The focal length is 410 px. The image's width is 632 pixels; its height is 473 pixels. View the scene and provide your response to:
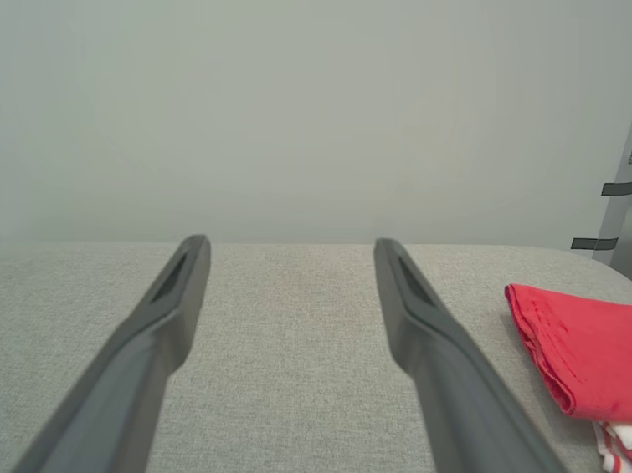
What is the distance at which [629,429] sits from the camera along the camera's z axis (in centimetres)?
26.1

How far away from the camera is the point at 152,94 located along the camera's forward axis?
25.92 inches

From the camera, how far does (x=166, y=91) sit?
65.4cm

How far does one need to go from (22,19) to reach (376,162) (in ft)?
2.117

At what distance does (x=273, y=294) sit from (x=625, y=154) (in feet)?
1.897

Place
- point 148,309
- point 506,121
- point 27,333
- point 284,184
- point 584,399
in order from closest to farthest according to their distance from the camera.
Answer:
point 148,309 < point 584,399 < point 27,333 < point 506,121 < point 284,184

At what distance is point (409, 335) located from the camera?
0.279 feet

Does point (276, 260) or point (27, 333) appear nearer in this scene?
point (27, 333)

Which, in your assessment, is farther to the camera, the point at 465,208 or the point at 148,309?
the point at 465,208

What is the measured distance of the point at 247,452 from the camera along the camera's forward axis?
0.260 meters

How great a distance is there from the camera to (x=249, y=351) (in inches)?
13.28

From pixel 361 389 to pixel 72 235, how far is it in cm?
74.7

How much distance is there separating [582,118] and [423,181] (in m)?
0.239

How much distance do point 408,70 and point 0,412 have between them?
2.027 ft

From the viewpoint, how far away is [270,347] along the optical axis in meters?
0.342

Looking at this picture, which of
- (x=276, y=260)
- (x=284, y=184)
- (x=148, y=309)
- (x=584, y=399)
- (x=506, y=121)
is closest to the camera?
(x=148, y=309)

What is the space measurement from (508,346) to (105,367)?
0.352 meters

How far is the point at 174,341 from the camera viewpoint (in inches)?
3.28

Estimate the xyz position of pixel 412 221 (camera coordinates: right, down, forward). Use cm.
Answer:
(16.1, -2.6, 71.7)

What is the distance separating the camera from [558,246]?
0.714 metres

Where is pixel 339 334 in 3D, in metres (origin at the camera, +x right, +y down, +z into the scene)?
(0.019, 0.084, 0.359)

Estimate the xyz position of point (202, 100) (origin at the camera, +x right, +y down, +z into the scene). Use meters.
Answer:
(-0.188, -0.226, 0.656)
